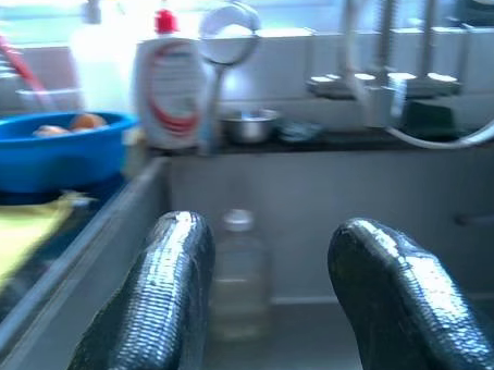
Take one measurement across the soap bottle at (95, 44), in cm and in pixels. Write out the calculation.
True size ≈ 8.0 cm
Edges: (71, 44), (135, 46)
Size in pixels = √((135 − 71)² + (46 − 44)²) = 64 px
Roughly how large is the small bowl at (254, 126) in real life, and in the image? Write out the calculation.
True size ≈ 6.6 cm
Edges: (224, 129), (276, 124)
Size in pixels = √((276 − 224)² + (129 − 124)²) = 52 px
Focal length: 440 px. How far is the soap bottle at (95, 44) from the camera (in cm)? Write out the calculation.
Distance = focal length × true size ÷ size in pixels = 440 × 8.0 ÷ 64 = 55.0 cm
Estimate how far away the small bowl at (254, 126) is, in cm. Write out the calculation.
Distance = focal length × true size ÷ size in pixels = 440 × 6.6 ÷ 52 = 55.8 cm
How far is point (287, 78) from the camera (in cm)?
57.2
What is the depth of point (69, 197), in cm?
36.7
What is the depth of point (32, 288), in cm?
24.5
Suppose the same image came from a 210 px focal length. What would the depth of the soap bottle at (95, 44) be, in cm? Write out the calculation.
Distance = focal length × true size ÷ size in pixels = 210 × 8.0 ÷ 64 = 26.2 cm
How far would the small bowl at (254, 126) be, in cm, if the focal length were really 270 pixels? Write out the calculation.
Distance = focal length × true size ÷ size in pixels = 270 × 6.6 ÷ 52 = 34.3 cm
